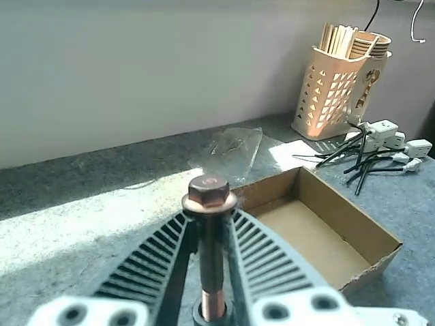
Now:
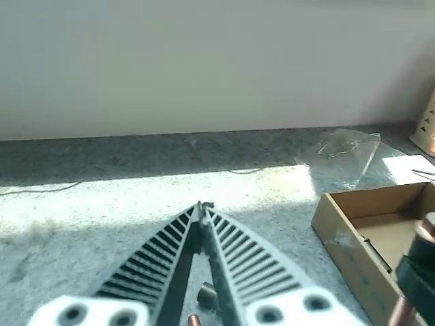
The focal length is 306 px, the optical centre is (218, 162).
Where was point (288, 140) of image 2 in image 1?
[182, 146]
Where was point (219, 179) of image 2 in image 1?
[113, 199]
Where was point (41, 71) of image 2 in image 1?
out of view
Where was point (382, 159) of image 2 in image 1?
[268, 150]
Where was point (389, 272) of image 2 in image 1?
hidden
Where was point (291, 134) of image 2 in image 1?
[185, 138]
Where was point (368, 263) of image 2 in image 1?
hidden
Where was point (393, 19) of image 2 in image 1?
[255, 22]
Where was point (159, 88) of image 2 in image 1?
[29, 113]
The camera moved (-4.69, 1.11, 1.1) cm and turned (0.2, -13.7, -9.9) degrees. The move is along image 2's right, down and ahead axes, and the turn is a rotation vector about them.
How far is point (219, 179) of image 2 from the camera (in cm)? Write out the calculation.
Same point in image 1: (113, 199)
Lens distortion: small
With the camera's turn undone = (113, 199) rotated by (-0.2, 13.7, 9.9) degrees = (185, 187)
Shift in x = 185 - 219 = -34 px
Pixels from centre = 185 - 218 = -33 px
Depth = (focal length * move right - pixels from centre * move ahead) / shift = (306 * (-4.69) - (-33) * 1.1) / (-34) = (-1435.14 - (-36.3)) / (-34) = -1398.84 / (-34) = 41.1 cm
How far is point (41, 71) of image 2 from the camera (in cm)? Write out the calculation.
Same point in image 1: out of view, so can't triangulate
Depth by eye ~ 38.9 cm
